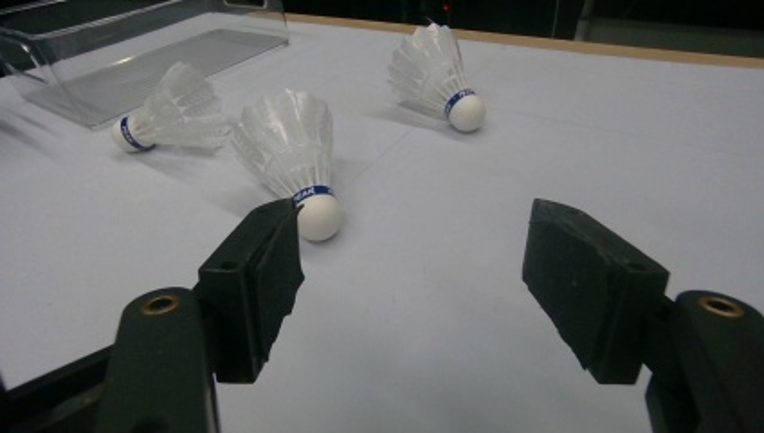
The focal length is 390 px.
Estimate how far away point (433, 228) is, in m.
0.21
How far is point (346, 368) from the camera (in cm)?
15.2
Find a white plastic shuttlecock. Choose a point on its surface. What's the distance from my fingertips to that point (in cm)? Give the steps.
Where the fingertips would meet: pixel (412, 239), depth ≈ 11.2 cm
White plastic shuttlecock: pixel (426, 69), depth ≈ 28.2 cm
Forward = object depth - fingertip depth = 28.2 - 11.2 = 17.0 cm
Right of the fingertips ≈ 2.3 cm
Down from the fingertips ≈ -11.2 cm
Straight-line distance = √(forward² + right² + down²) = √(17.0² + 2.3² + (-11.2)²) = 20.5 cm
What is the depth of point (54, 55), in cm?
29.4
